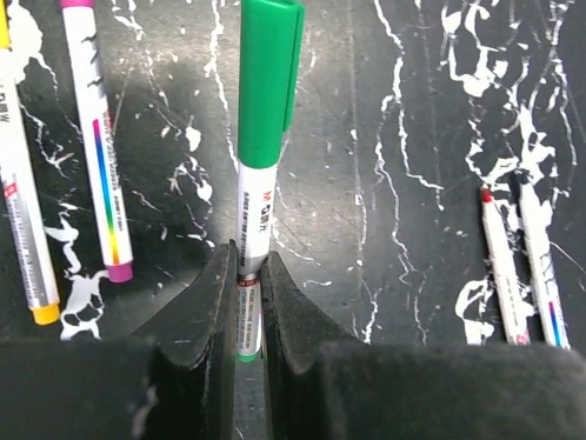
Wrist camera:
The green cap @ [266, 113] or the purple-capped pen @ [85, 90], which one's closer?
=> I'd say the green cap.
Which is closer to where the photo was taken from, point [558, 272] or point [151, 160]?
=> Pretty sure it's point [151, 160].
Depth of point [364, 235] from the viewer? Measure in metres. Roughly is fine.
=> Close to 0.21 m.
